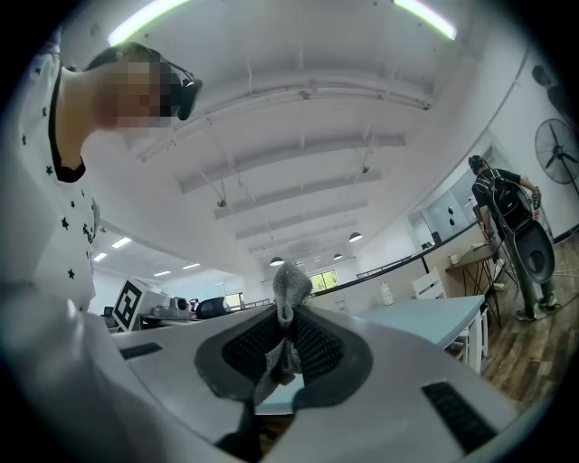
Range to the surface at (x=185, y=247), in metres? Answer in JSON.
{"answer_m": 2.67}
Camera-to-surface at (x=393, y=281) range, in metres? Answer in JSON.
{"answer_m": 1.02}
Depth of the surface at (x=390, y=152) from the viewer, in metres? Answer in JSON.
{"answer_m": 2.88}
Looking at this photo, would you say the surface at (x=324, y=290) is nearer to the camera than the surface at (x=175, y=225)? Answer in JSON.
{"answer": true}
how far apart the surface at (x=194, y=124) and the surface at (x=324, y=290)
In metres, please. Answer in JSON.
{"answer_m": 2.67}
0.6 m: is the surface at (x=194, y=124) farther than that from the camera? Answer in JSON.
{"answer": true}
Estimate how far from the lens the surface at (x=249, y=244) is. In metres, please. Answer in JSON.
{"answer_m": 5.47}
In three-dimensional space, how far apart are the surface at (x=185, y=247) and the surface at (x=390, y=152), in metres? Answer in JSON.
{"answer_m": 5.71}
